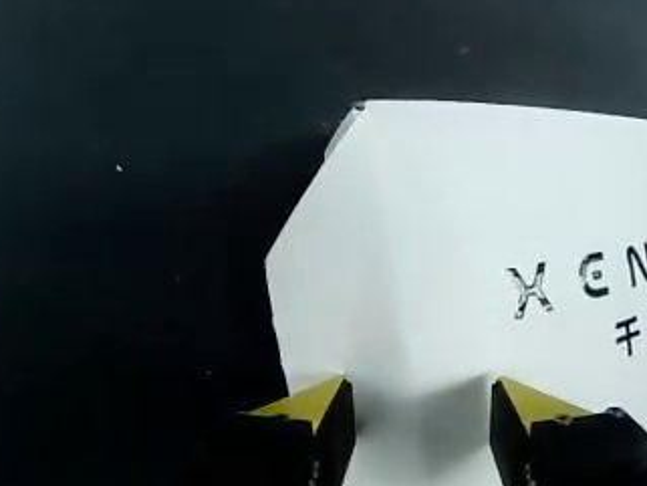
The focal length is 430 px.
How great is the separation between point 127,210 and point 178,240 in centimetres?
2.2

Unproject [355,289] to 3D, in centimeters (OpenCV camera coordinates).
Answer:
(0.8, 1.2, 10.8)

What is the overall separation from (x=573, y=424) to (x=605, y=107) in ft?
0.603

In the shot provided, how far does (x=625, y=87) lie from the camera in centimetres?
18.4

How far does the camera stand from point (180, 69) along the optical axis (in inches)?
5.74

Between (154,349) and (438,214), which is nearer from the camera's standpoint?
(438,214)

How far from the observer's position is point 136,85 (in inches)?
5.60

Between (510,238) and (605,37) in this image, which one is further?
(605,37)

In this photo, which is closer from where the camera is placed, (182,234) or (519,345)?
(519,345)

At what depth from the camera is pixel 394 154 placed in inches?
4.26

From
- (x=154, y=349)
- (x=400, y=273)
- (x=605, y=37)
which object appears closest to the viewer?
(x=400, y=273)

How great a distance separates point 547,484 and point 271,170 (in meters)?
0.125

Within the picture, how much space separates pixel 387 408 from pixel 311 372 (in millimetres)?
24

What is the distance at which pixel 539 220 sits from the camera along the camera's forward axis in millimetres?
115

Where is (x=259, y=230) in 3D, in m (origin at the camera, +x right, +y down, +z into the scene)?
(-0.022, -0.004, 0.144)

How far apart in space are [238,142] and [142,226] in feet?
0.147

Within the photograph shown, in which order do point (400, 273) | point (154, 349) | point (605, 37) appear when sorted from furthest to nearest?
point (605, 37) → point (154, 349) → point (400, 273)

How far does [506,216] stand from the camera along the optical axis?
0.113m

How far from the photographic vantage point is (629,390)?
11.6 cm

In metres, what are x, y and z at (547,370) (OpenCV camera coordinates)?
(0.065, 0.039, 0.110)

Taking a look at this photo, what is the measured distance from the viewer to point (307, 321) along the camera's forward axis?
0.115 metres

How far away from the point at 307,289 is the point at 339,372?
0.024 meters

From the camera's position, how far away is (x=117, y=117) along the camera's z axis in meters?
0.140
